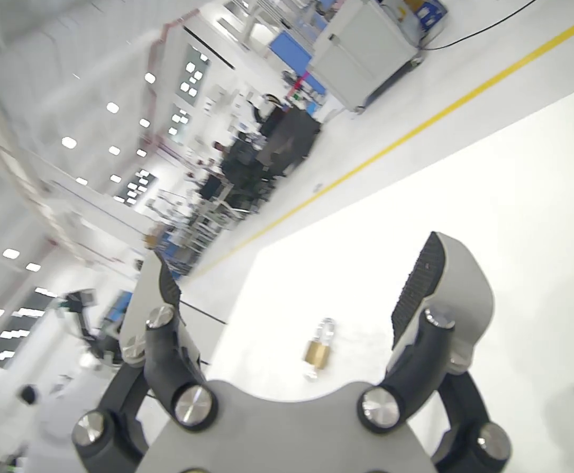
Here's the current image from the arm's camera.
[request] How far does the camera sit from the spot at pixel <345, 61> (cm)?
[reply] approx. 280.0 cm
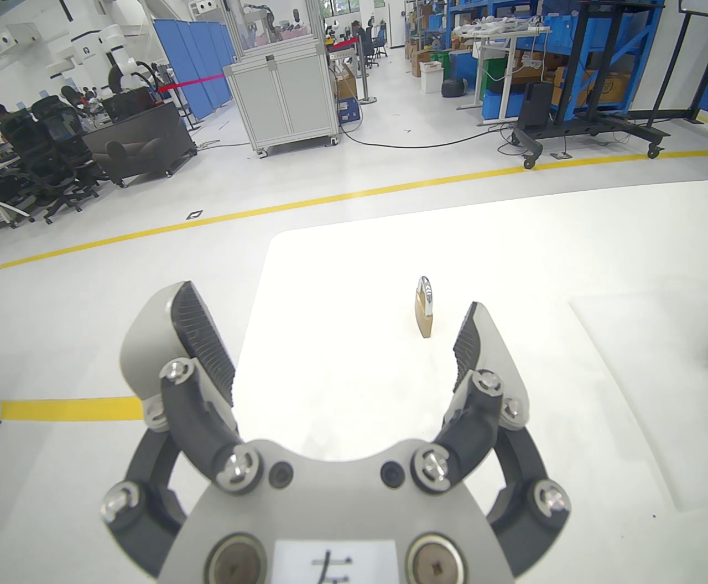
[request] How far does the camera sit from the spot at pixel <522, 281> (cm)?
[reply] approx. 31.0 cm
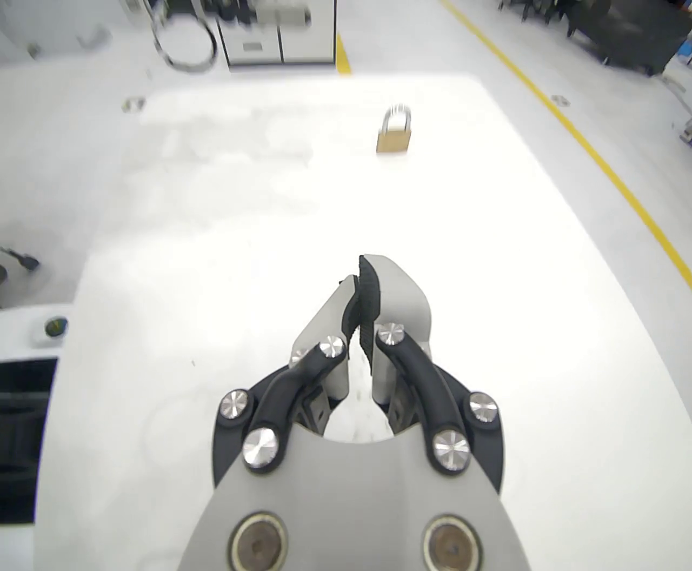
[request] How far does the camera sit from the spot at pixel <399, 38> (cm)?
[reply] approx. 228.8 cm
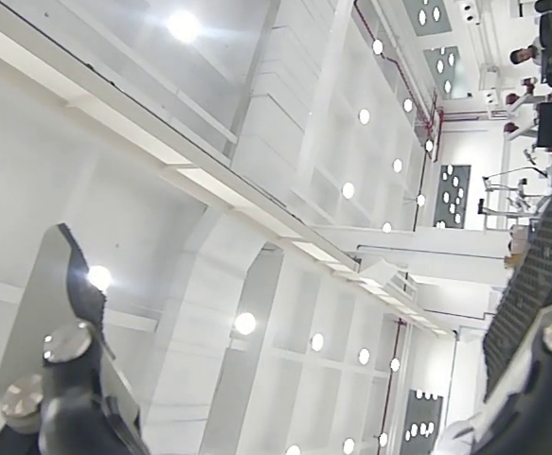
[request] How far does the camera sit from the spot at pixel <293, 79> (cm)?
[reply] approx. 446.2 cm
